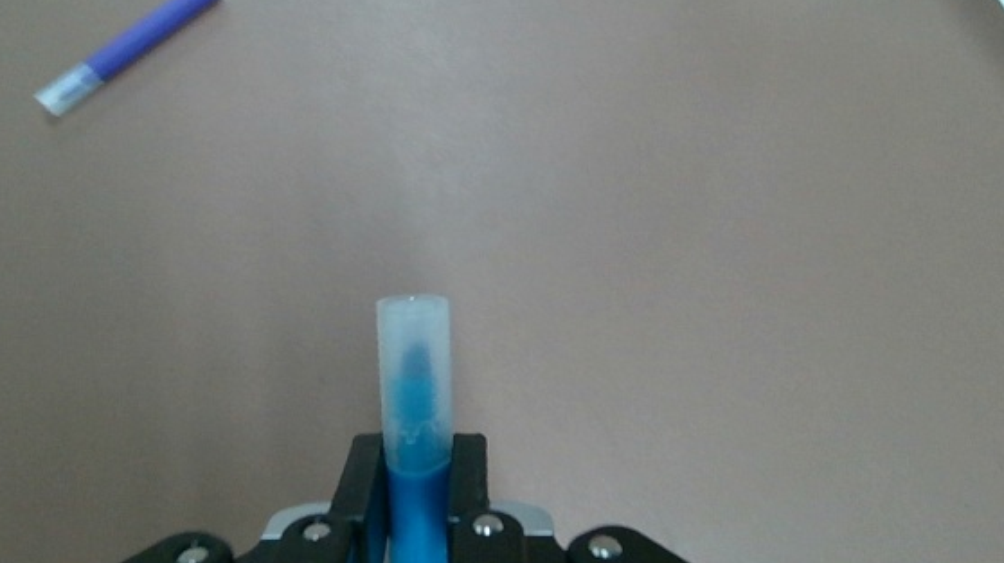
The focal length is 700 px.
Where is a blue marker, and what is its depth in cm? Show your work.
Pixel: (411, 322)
Edges: (390, 474), (447, 472)
Size in the image = √((447 - 390)² + (474 - 472)²) = 57 px
Real size ≈ 1.2 cm
Depth = focal length × real size / size in the image = 700 × 1.2 / 57 = 14.7 cm
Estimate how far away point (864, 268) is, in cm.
36.5
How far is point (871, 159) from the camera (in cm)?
39.3
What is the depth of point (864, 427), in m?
0.331
